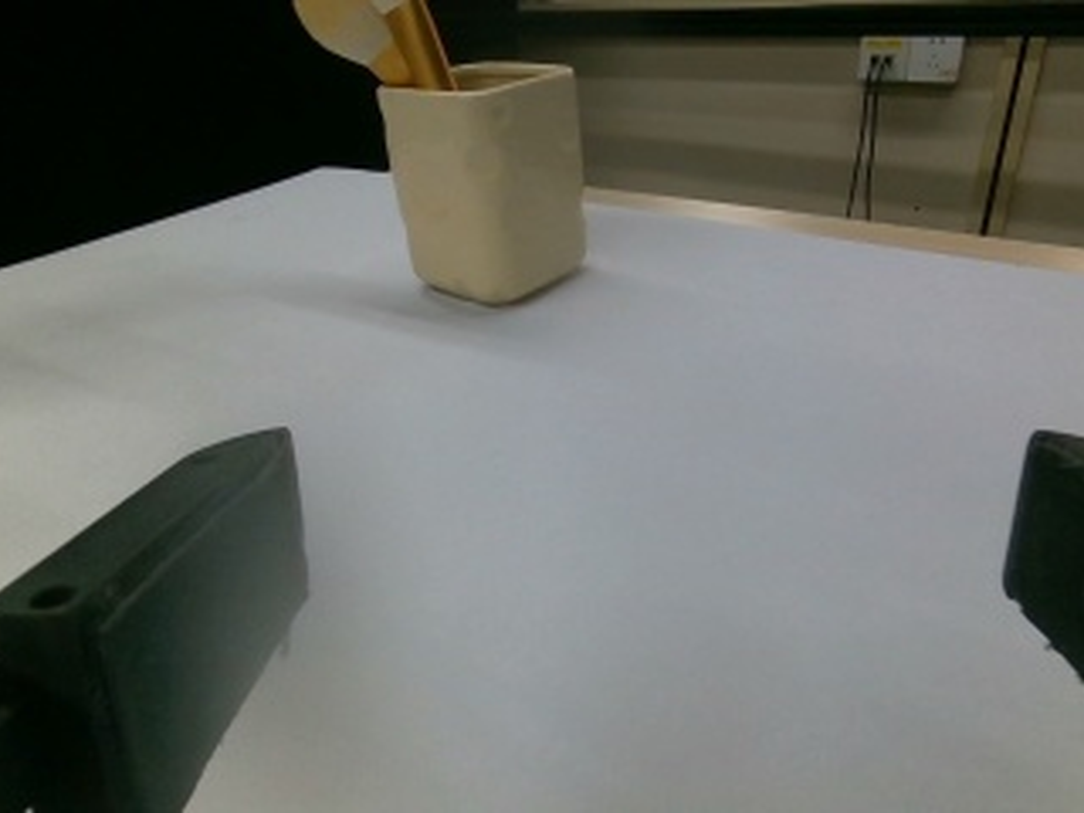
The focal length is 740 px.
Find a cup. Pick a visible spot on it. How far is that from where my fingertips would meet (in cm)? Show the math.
Where the fingertips would meet: at (646, 448), depth ≈ 11.2 cm
Cup: at (486, 160), depth ≈ 34.7 cm
Forward = object depth - fingertip depth = 34.7 - 11.2 = 23.5 cm
Right of the fingertips ≈ -5.7 cm
Down from the fingertips ≈ -12.2 cm
Distance = √(forward² + right² + down²) = √(23.5² + (-5.7)² + (-12.2)²) = 27.1 cm
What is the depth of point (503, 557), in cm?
23.2
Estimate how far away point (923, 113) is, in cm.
133.6
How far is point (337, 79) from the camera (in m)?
1.047
